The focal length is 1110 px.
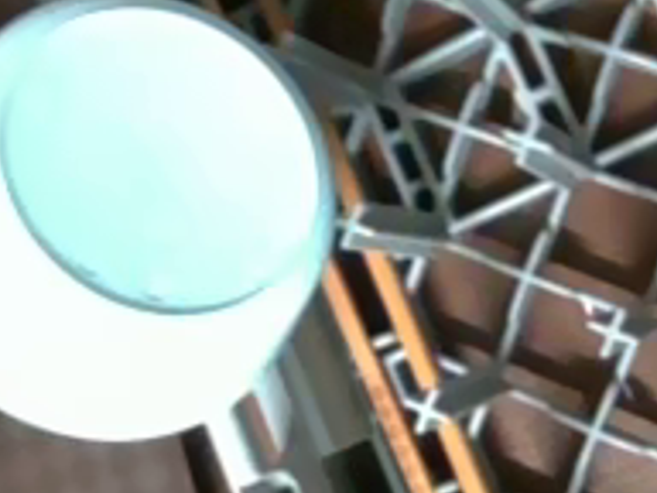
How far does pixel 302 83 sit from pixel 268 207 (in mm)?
116

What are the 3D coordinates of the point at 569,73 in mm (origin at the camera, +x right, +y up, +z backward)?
(78, 55, -361)

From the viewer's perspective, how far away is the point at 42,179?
0.846 feet

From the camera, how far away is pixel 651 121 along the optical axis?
0.351 m

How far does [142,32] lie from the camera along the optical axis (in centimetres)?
28.0

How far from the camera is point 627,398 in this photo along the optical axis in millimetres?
355

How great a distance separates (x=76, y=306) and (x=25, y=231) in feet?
0.067

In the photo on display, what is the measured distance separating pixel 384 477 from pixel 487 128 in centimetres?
12.1

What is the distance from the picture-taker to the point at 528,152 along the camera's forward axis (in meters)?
0.355

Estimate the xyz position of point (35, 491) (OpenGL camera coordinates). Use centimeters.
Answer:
(-11.7, -9.8, -44.3)

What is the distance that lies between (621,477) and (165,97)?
190 millimetres

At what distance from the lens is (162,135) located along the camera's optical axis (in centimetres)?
27.4

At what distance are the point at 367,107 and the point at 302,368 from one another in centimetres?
9.3

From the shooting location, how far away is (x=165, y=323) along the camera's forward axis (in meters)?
0.259

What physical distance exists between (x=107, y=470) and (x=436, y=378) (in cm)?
14.7

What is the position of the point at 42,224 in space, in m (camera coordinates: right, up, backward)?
(-0.065, 0.005, -0.254)

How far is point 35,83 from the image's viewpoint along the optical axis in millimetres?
265

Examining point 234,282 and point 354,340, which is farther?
point 354,340

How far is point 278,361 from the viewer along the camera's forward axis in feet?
1.115
